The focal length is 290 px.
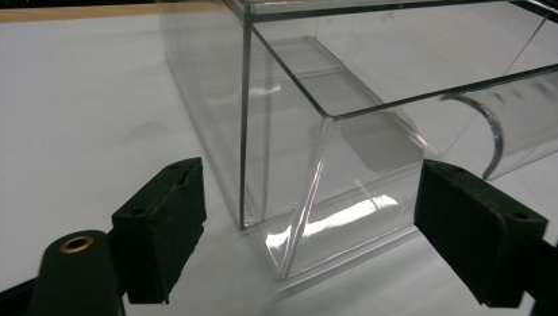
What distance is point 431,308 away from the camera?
140mm

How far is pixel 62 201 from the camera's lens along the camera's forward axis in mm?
157

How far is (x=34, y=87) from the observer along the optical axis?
0.218 metres

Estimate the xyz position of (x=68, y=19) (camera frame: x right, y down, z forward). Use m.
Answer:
(-0.211, -0.138, 0.293)

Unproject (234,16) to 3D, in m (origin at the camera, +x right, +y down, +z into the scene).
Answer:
(-0.013, -0.040, 0.083)

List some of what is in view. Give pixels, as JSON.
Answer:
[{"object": "curved cut-out", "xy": [491, 133]}]

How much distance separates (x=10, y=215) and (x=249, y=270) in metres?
0.125

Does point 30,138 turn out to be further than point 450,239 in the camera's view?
Yes

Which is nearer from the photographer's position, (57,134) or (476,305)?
(476,305)

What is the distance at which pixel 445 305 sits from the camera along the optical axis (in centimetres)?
14.2

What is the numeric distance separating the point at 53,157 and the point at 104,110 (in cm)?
4.8

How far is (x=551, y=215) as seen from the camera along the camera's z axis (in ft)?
0.618

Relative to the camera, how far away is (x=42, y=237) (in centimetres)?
14.4

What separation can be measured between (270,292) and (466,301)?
0.098 m

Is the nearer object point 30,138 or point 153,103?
point 30,138

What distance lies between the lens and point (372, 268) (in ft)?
0.495

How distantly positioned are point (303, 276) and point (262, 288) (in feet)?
0.068

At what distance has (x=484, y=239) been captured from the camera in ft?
0.227
